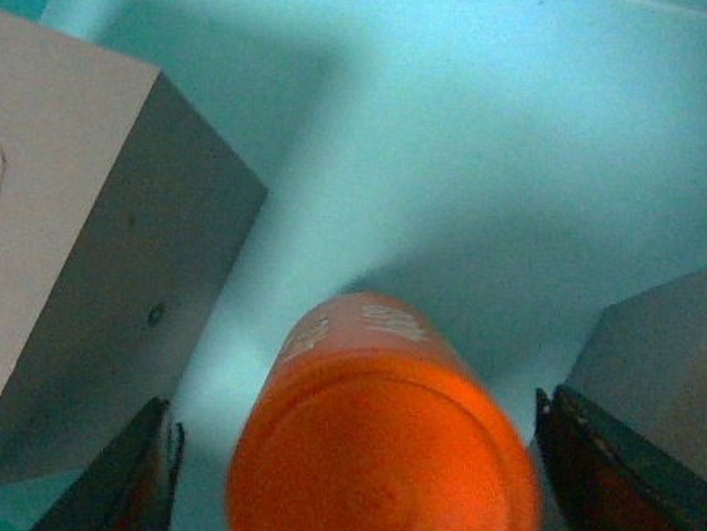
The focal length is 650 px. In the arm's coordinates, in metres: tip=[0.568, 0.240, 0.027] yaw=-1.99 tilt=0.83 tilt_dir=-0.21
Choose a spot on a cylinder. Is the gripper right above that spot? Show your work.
Cylinder: at (382, 487)
Spot straight below the gripper: (328, 405)
Error right in the picture ~ 0.008 m
Error up in the picture ~ -0.012 m
Picture right, in the arm's axes = (cos(yaw), sin(yaw)) = (cos(-1.99), sin(-1.99)) = (-0.407, -0.913)
Picture up, in the arm's axes = (-sin(yaw), cos(yaw)) = (0.913, -0.407)
Move = error right * picture right + error up * picture up = 0.008 * (-0.407, -0.913) + (-0.012) * (0.913, -0.407) = (-0.014, -0.002) m
Target = tip + move = (0.568, 0.240) + (-0.014, -0.002) = (0.554, 0.238) m
Distance to move = sqrt((-0.014)**2 + (-0.002)**2) = 0.014 m
Lined up (within 0.02 m)? 0.014 < 0.02, so yes
